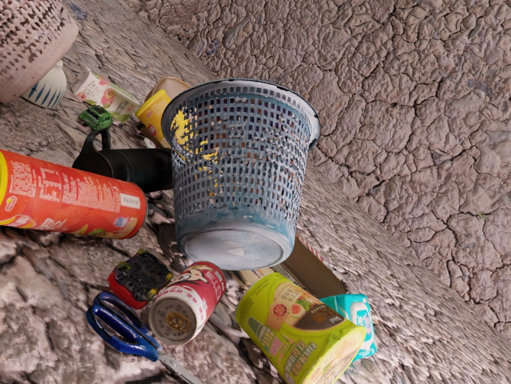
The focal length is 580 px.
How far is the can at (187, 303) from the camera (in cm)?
60.9
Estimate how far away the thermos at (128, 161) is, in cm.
80.8
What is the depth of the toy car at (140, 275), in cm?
60.3
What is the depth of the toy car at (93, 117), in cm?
97.6
